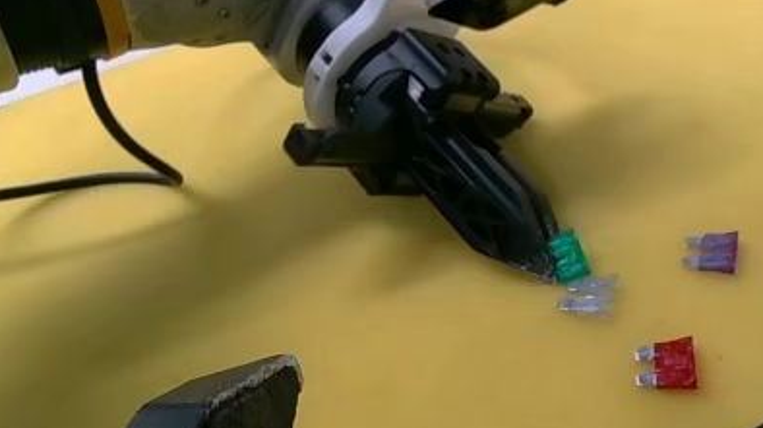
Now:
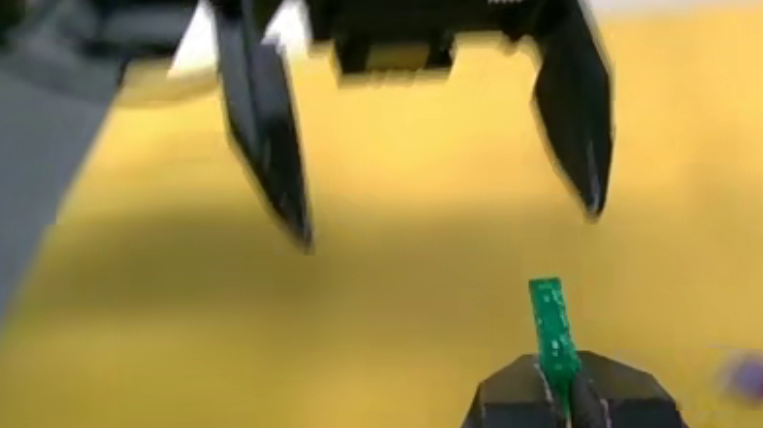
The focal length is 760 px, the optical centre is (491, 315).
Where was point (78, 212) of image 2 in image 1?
out of view
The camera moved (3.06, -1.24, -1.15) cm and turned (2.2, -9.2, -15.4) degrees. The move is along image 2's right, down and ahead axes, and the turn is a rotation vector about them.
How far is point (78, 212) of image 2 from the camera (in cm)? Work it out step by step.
Match in image 1: out of view, so can't triangulate
Depth by eye ≈ 40.6 cm
